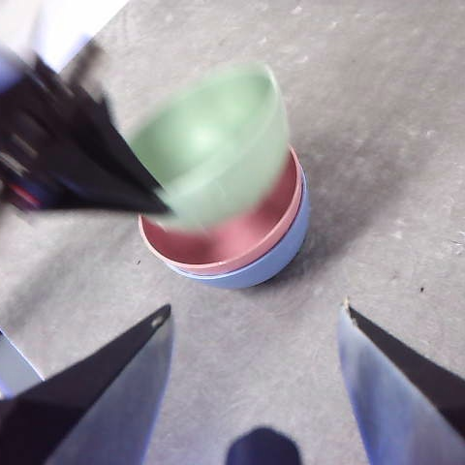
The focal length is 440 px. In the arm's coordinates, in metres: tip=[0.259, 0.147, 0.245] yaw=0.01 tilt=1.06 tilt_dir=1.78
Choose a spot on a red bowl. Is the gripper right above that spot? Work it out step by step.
Red bowl: pixel (226, 247)
Going straight down, the gripper lands at: (360, 460)
Offset right in the image ≈ -0.104 m
Offset up in the image ≈ 0.191 m
Image right, in the arm's axes = (cos(yaw), sin(yaw)) = (cos(0.01), sin(0.01)) = (1.000, 0.010)
Image up, in the arm's axes = (-sin(yaw), cos(yaw)) = (-0.010, 1.000)
Move = offset right × image right + offset up × image up = -0.104 × (1.000, 0.010) + 0.191 × (-0.010, 1.000) = (-0.106, 0.190) m
Goal = tip + move = (0.259, 0.147) + (-0.106, 0.190) = (0.153, 0.337) m
Length of the move = √((-0.106)² + 0.190²) = 0.218 m
Lined up (within 0.02 m)? 0.218 ≥ 0.02, so no
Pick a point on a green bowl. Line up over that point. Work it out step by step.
Green bowl: pixel (213, 147)
Going straight down, the gripper lands at: (360, 460)
Offset right in the image ≈ -0.086 m
Offset up in the image ≈ 0.241 m
Image right, in the arm's axes = (cos(yaw), sin(yaw)) = (cos(0.01), sin(0.01)) = (1.000, 0.010)
Image up, in the arm's axes = (-sin(yaw), cos(yaw)) = (-0.010, 1.000)
Move = offset right × image right + offset up × image up = -0.086 × (1.000, 0.010) + 0.241 × (-0.010, 1.000) = (-0.088, 0.240) m
Goal = tip + move = (0.259, 0.147) + (-0.088, 0.240) = (0.171, 0.387) m
Length of the move = √((-0.088)² + 0.240²) = 0.256 m
Lined up already (within 0.02 m)? 0.256 ≥ 0.02, so no
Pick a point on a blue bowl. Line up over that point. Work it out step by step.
Blue bowl: pixel (259, 271)
Going straight down, the gripper lands at: (360, 460)
Offset right in the image ≈ -0.055 m
Offset up in the image ≈ 0.126 m
Image right, in the arm's axes = (cos(yaw), sin(yaw)) = (cos(0.01), sin(0.01)) = (1.000, 0.010)
Image up, in the arm's axes = (-sin(yaw), cos(yaw)) = (-0.010, 1.000)
Move = offset right × image right + offset up × image up = -0.055 × (1.000, 0.010) + 0.126 × (-0.010, 1.000) = (-0.056, 0.125) m
Goal = tip + move = (0.259, 0.147) + (-0.056, 0.125) = (0.203, 0.272) m
Length of the move = √((-0.056)² + 0.125²) = 0.137 m
Lined up already (within 0.02 m)? 0.137 ≥ 0.02, so no
